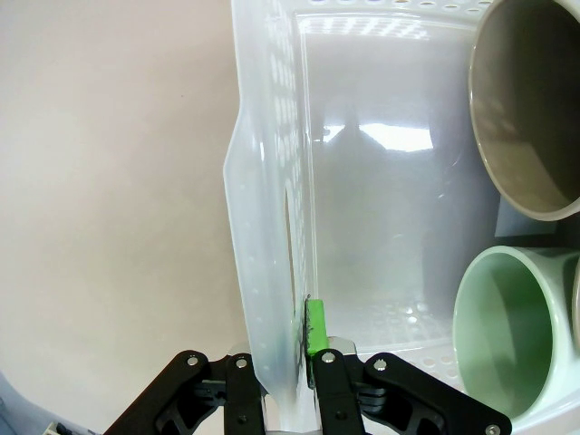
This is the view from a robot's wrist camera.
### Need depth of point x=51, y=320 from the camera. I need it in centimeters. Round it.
~23 centimeters

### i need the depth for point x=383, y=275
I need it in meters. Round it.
~0.20 meters

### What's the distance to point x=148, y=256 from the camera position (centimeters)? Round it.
~19 centimeters

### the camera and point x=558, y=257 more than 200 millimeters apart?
No

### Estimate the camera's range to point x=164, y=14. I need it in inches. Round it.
~6 inches

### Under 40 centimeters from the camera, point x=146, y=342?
Yes

